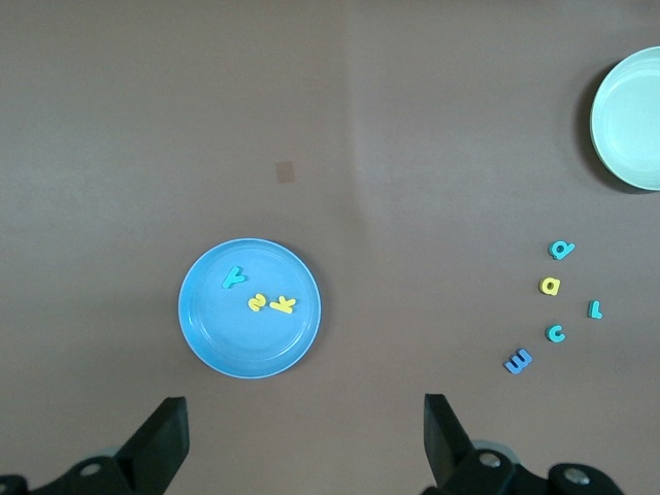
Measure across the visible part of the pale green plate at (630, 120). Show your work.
Real size ≈ 16.8 cm
Edges: (624, 58), (624, 182)
Apparent size = 182 - 58 = 124 px
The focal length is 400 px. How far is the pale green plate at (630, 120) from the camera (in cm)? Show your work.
Depth = focal length * real size / apparent size = 400 * 16.8 / 124 = 54.2 cm
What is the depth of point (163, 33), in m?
0.550
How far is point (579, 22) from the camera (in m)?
0.561
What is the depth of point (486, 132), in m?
0.570
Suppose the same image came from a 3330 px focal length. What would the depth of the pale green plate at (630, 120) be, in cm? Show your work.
Depth = focal length * real size / apparent size = 3330 * 16.8 / 124 = 451.2 cm
